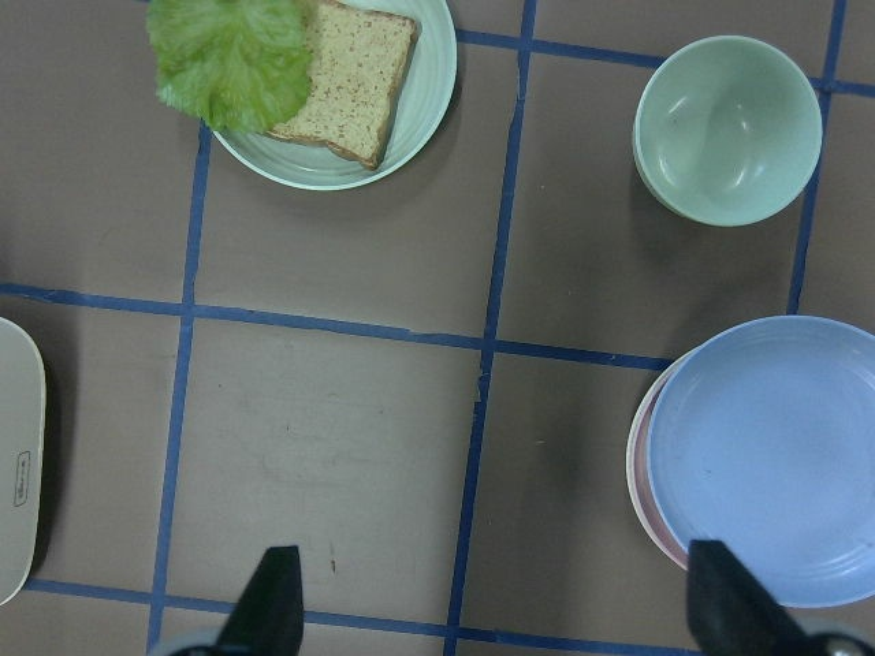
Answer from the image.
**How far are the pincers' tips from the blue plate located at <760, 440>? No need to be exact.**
0.43 m.

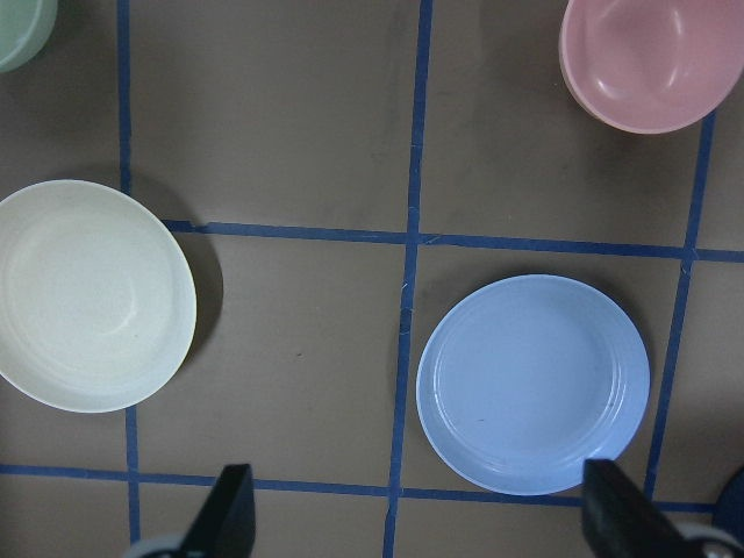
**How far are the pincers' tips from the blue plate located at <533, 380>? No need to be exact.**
0.35 m.

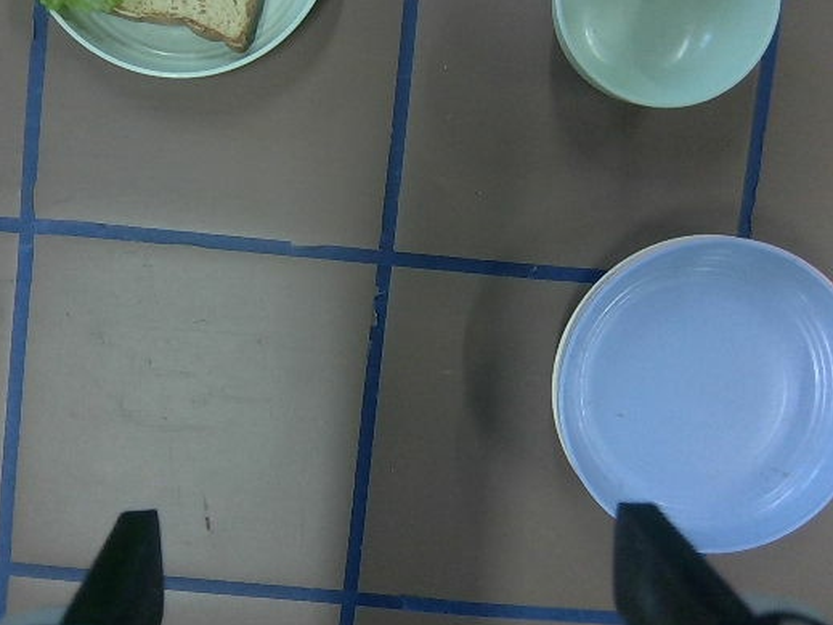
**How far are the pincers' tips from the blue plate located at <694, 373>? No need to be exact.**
0.42 m.

